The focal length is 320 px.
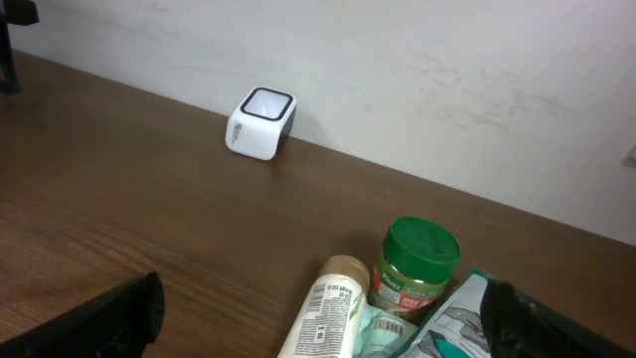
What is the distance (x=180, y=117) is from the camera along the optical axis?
2.060 feet

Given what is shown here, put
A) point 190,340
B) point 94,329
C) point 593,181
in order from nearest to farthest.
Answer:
point 94,329, point 190,340, point 593,181

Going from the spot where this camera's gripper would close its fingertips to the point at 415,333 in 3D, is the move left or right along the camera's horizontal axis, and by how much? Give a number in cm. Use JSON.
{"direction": "right", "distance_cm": 7.8}

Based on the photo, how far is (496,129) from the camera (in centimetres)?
55.1

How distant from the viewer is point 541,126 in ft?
1.741

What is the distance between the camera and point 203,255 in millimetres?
333

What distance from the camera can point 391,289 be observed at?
28.8cm

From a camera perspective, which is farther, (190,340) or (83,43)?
(83,43)

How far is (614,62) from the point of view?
0.471 m

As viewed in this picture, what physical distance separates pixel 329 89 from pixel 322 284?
42.0 centimetres

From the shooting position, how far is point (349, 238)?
41.0cm

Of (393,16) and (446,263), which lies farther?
(393,16)

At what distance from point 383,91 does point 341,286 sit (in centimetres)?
41.1

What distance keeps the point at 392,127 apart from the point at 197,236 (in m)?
0.400

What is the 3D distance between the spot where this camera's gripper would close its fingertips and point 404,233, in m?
0.211

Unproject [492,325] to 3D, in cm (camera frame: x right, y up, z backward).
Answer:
(4.9, -4.1, -8.8)

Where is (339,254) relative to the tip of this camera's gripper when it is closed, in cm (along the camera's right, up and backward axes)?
(2.9, -5.4, -28.5)

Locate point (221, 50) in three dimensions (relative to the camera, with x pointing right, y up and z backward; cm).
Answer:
(-18.5, 25.2, -63.4)

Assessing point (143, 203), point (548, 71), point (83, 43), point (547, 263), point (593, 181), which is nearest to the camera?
point (143, 203)

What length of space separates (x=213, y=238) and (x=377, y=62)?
0.405 m

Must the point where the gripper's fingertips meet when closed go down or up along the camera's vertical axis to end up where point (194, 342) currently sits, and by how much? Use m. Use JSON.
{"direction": "down", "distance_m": 0.094}

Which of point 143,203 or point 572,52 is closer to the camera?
point 143,203

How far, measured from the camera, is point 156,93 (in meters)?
0.717

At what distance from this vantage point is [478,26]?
0.501 metres

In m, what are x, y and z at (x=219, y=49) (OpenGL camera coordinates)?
(-0.190, 0.254, -0.635)

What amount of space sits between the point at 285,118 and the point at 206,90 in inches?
9.43

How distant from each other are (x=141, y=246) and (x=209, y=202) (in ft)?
0.339
